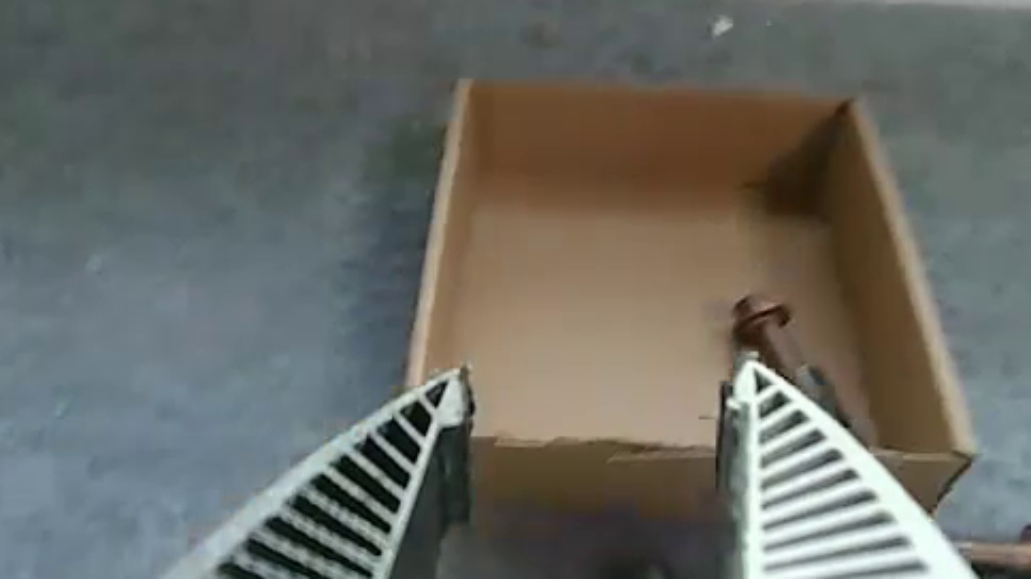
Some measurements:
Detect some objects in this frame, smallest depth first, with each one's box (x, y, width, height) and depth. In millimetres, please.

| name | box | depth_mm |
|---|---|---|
| brown metal bolt | [731, 296, 142, 147] | 325 |
| cardboard box | [407, 81, 569, 434] | 366 |

